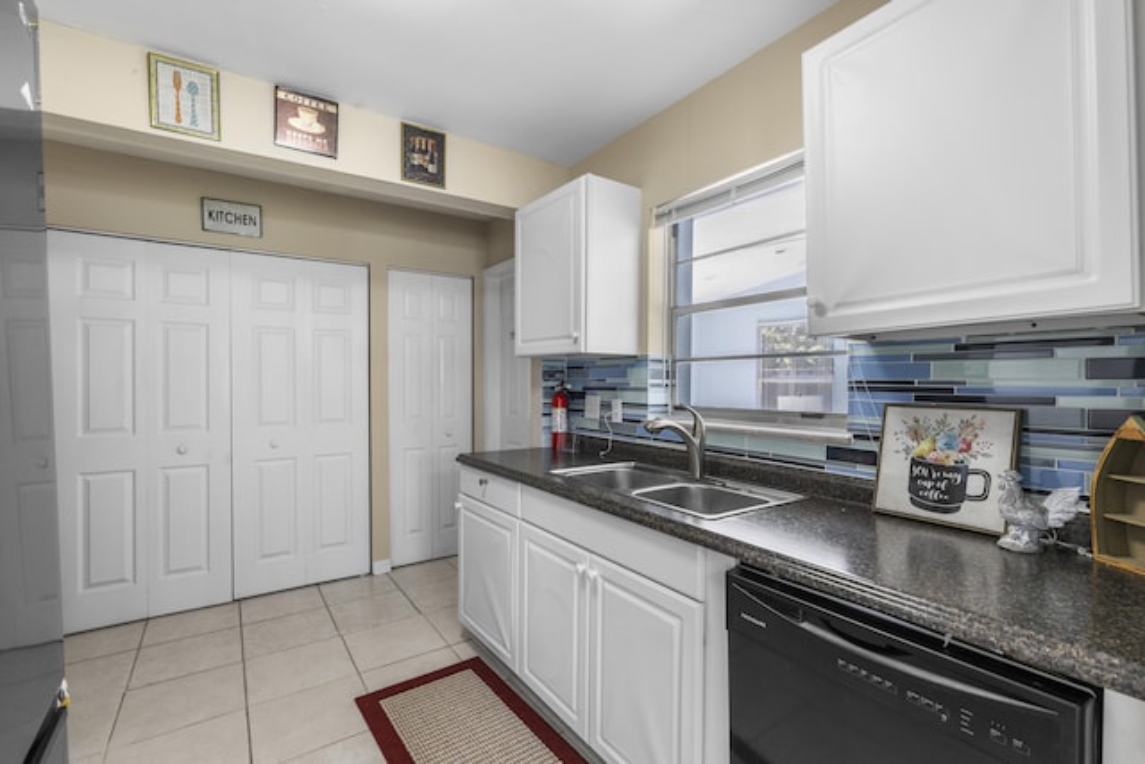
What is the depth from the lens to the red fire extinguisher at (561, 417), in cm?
289.1
